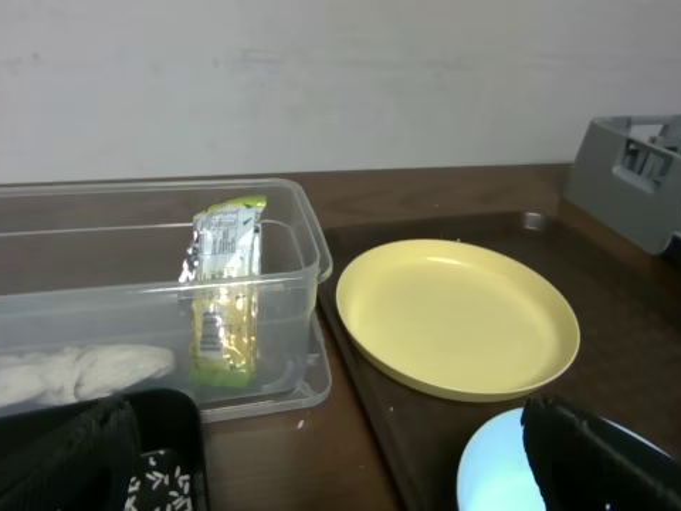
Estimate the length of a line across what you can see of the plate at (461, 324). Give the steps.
Real size ≈ 18.0 cm
Edges: (338, 285), (574, 356)
Size in the image = √((574 - 338)² + (356 - 285)²) = 246 px
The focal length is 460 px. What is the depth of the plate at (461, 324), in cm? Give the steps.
Distance from the camera = focal length · real size / size in the image = 460 · 18.0 / 246 = 33.7 cm
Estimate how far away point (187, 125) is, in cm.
55.7
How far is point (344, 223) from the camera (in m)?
0.505
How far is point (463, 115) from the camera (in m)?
0.625
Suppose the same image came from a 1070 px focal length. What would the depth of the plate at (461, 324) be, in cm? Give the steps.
Distance from the camera = focal length · real size / size in the image = 1070 · 18.0 / 246 = 78.3 cm
